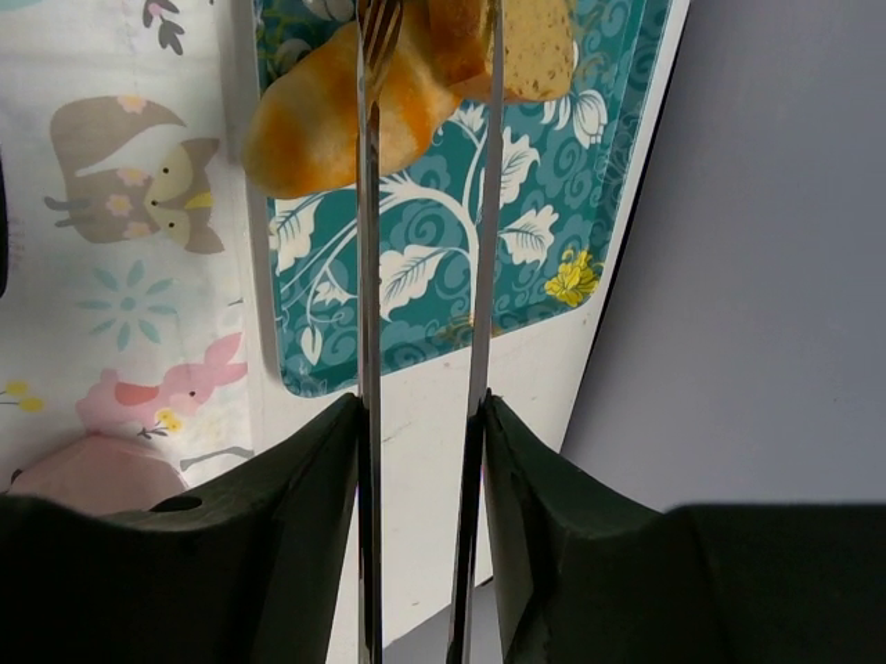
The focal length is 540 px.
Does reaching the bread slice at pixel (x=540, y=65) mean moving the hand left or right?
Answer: Right!
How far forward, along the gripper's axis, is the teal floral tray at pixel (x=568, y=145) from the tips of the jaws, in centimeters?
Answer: Roughly 23.9cm.
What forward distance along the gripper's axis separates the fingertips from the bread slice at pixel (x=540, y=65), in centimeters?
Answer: It's 16.7cm.
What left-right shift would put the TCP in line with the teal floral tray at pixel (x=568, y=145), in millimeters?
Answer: 86mm to the right to line up with the teal floral tray at pixel (x=568, y=145).
